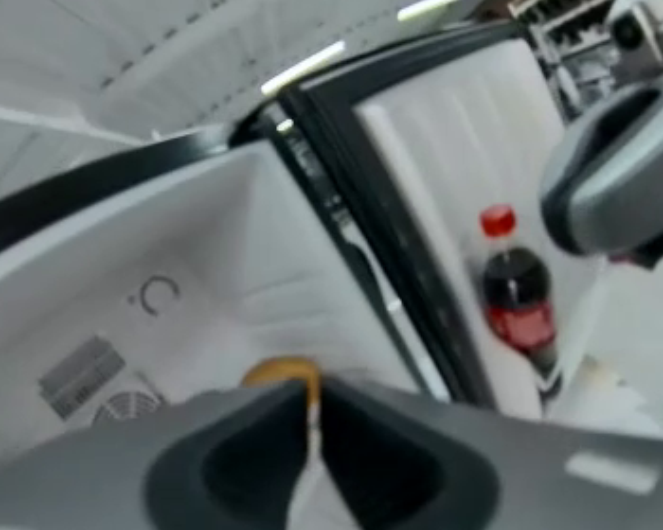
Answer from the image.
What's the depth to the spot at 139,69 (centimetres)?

174.7

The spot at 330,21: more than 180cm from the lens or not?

Yes.

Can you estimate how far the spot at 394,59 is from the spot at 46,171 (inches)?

55.8

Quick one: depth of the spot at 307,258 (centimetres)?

23.7

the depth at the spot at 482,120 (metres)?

0.266

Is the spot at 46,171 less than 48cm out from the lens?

No.

